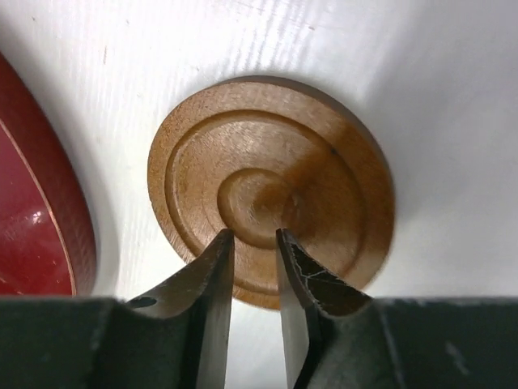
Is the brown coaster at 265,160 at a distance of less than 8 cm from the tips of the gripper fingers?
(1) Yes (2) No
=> (1) Yes
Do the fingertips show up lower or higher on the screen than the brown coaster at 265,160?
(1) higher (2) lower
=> (2) lower
